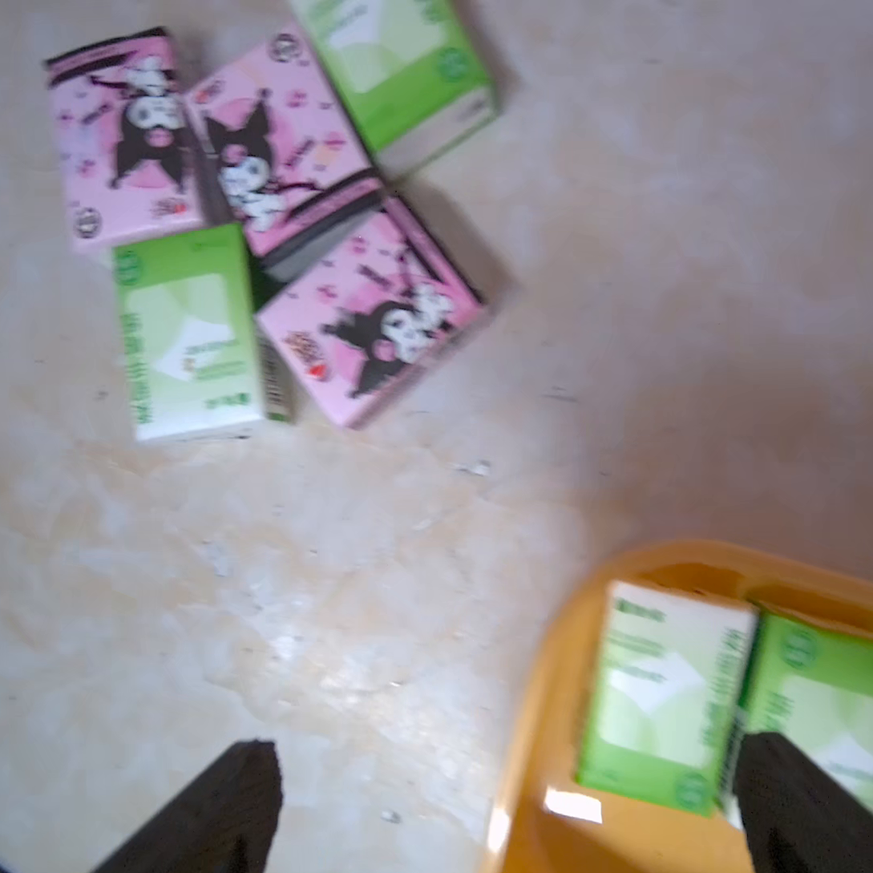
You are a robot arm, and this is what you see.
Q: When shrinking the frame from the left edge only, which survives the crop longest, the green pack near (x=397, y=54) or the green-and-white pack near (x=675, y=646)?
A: The green-and-white pack
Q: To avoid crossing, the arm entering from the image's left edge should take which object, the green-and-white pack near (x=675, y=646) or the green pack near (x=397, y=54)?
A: The green pack
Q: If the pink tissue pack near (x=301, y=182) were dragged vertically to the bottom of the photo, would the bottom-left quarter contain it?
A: Yes
